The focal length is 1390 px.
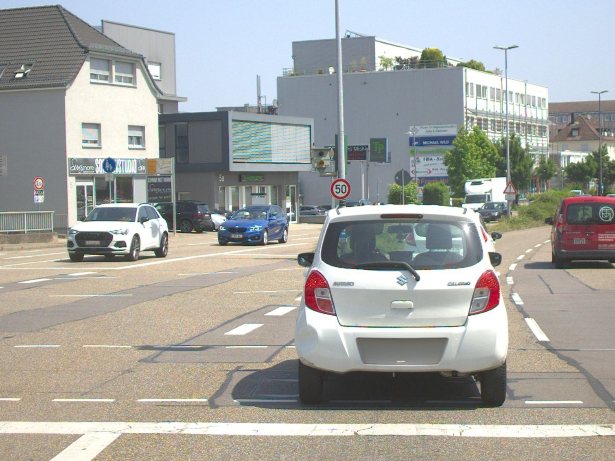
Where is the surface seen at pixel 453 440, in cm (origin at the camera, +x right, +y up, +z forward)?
(97, -139, 926)

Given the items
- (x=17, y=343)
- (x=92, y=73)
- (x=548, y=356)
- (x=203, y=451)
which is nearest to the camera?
(x=203, y=451)

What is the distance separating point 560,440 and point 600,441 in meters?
0.29

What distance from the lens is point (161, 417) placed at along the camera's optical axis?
10.2 metres

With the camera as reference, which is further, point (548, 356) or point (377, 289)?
point (548, 356)

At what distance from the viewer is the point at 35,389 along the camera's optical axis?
11.8 meters

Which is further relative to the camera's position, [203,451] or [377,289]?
[377,289]

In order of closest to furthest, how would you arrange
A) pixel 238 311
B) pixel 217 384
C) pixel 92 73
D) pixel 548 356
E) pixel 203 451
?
pixel 203 451 → pixel 217 384 → pixel 548 356 → pixel 238 311 → pixel 92 73

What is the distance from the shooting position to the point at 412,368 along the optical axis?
10.00 metres

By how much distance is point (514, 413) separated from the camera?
10.1 m

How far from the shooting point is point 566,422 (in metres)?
9.92

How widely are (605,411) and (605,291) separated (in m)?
14.6

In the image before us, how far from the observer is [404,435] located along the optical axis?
9.53 meters

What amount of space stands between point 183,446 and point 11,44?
70.2 m

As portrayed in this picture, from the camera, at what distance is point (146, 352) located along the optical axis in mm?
14585

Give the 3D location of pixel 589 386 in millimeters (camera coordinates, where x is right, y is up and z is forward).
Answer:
(2422, -1332, 11958)

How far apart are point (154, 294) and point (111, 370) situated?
10.6 m

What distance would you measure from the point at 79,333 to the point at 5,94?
5918 centimetres

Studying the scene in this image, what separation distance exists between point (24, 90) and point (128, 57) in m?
6.50

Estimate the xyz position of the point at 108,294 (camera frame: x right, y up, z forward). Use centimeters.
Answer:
(-334, -107, 2344)

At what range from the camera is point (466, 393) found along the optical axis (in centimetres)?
1032

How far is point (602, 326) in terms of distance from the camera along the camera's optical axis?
58.8 ft
